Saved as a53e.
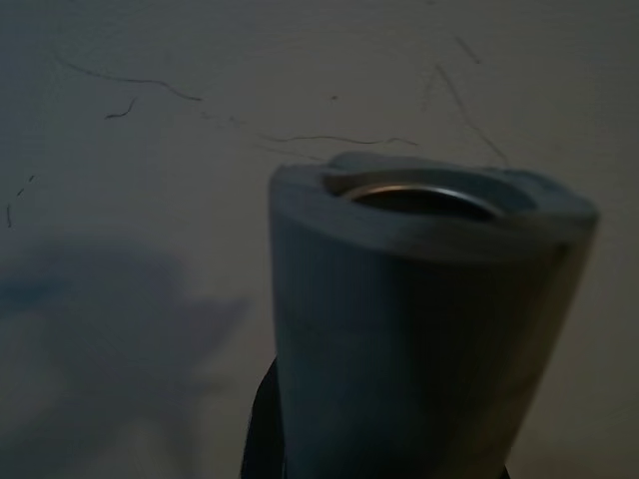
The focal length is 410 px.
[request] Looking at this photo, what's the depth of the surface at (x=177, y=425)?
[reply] 0.290 meters
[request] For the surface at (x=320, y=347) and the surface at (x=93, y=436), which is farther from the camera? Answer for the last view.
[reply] the surface at (x=93, y=436)
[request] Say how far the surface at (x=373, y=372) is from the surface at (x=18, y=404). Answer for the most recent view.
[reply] 0.297 meters
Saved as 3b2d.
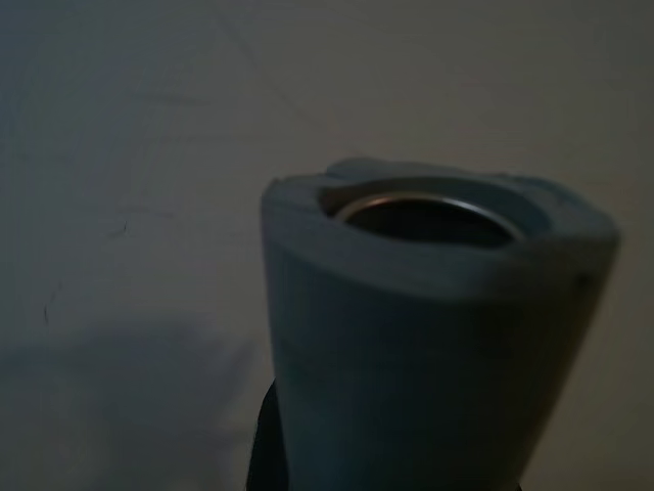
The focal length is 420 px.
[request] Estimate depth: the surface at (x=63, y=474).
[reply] 0.330 meters
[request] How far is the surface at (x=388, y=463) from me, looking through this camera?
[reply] 0.090 meters
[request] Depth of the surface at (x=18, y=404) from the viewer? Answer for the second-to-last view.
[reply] 0.268 meters
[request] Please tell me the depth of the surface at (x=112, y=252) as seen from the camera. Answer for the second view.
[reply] 0.229 meters
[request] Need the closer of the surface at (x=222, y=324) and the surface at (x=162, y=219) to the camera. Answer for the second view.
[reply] the surface at (x=162, y=219)
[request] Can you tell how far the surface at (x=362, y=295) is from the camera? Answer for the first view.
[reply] 0.086 meters
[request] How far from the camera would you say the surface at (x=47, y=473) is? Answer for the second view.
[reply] 0.329 meters
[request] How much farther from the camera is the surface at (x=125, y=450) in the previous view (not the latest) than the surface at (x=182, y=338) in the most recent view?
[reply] 0.040 meters
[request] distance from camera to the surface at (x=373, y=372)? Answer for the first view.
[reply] 0.077 meters
